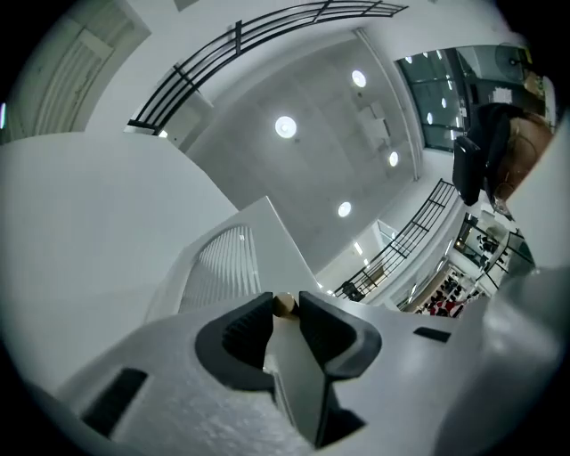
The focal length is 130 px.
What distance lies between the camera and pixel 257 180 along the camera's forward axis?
446.1 cm

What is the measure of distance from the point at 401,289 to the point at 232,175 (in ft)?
21.425

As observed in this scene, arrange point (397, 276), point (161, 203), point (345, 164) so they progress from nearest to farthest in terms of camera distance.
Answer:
point (161, 203) → point (397, 276) → point (345, 164)

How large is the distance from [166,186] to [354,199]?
5.951 metres

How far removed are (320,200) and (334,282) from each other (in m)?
4.602

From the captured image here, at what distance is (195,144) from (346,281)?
628.5cm

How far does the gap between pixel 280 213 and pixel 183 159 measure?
13.063 ft

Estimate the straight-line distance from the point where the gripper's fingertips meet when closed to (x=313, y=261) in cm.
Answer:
638.5

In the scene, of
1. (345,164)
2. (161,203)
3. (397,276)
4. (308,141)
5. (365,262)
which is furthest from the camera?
(365,262)

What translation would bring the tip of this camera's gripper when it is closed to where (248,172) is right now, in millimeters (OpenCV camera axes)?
(-1221, -1918, 4167)

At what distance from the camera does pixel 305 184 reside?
474.8 centimetres

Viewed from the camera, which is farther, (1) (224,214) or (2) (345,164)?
(2) (345,164)

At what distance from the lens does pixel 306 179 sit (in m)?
4.662

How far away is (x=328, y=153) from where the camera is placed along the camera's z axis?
4291mm

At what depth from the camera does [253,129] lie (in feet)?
11.648

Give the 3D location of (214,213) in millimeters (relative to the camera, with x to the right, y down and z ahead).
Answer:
(-670, -135, 1189)

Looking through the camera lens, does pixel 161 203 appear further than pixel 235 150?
No

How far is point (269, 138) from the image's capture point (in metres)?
3.788

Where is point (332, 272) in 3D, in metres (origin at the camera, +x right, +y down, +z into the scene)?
(2.384, 2.237, 6.345)

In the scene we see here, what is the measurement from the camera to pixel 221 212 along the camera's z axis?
1.330 m

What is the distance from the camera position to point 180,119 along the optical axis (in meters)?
2.764

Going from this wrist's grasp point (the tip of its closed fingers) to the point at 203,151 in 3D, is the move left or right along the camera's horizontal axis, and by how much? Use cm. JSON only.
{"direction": "left", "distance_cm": 246.0}

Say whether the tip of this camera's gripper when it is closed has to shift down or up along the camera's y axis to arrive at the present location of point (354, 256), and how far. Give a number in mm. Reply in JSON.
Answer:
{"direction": "down", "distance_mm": 1419}

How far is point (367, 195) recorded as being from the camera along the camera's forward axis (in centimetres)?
528.4

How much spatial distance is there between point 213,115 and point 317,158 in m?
3.435

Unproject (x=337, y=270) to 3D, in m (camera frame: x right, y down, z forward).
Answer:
(2.675, 2.167, 6.369)

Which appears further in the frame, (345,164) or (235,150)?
(345,164)
